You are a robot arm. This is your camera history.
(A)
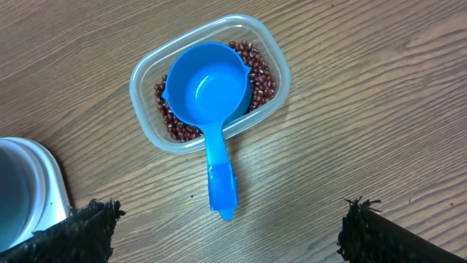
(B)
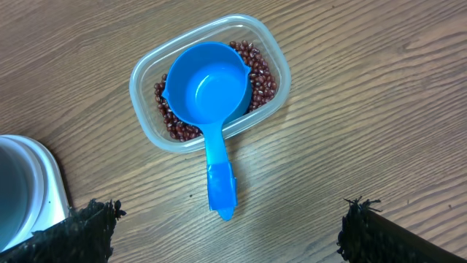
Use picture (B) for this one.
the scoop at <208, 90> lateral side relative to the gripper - Left.
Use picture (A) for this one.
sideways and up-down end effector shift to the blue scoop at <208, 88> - Left by 1.1 in, then up by 0.0 in.
